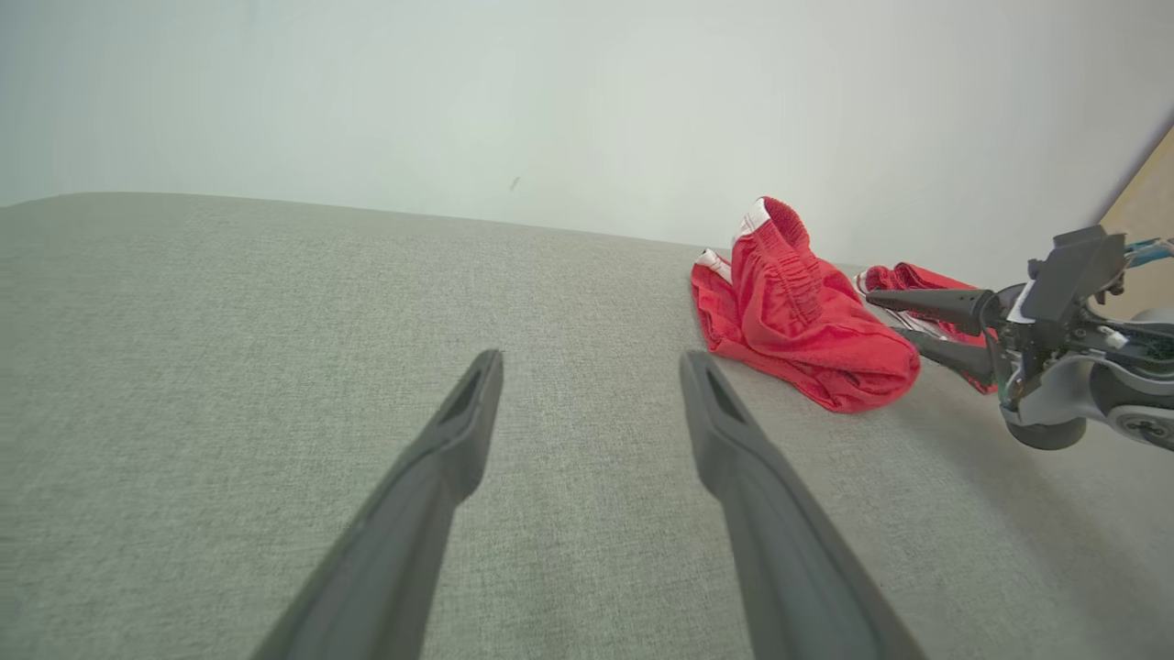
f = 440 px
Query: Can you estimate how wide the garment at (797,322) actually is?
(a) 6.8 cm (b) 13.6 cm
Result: (b) 13.6 cm
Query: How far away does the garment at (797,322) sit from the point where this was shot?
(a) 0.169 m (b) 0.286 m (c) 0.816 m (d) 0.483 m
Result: (b) 0.286 m
